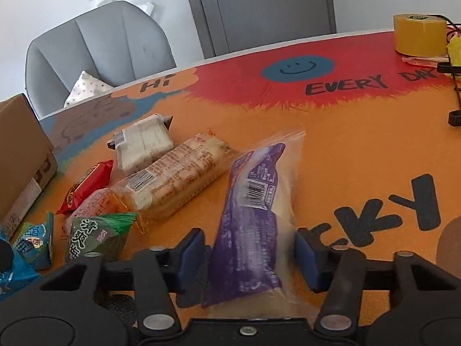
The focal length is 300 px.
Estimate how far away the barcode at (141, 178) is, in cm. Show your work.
Real size ≈ 1.8 cm
Edges: (129, 188), (150, 172)
Size in the image = √((150 − 129)² + (188 − 172)²) = 26 px
Depth = focal length × real size / size in the image = 300 × 1.8 / 26 = 20.8 cm
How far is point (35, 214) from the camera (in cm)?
24.2
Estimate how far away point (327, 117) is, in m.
0.27
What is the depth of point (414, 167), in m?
0.19
